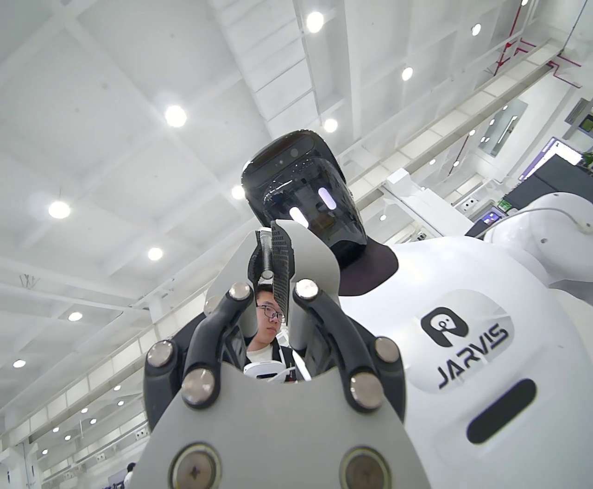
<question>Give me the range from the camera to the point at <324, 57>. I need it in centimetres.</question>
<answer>Roughly 304cm</answer>
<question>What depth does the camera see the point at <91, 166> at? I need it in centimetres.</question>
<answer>Roughly 274cm</answer>
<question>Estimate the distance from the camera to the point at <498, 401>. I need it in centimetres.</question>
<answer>Roughly 15cm</answer>
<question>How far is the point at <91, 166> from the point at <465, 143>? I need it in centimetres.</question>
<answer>Roughly 741cm</answer>
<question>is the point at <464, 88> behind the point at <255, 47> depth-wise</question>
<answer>Yes</answer>
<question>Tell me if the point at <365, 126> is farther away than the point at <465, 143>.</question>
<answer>No</answer>
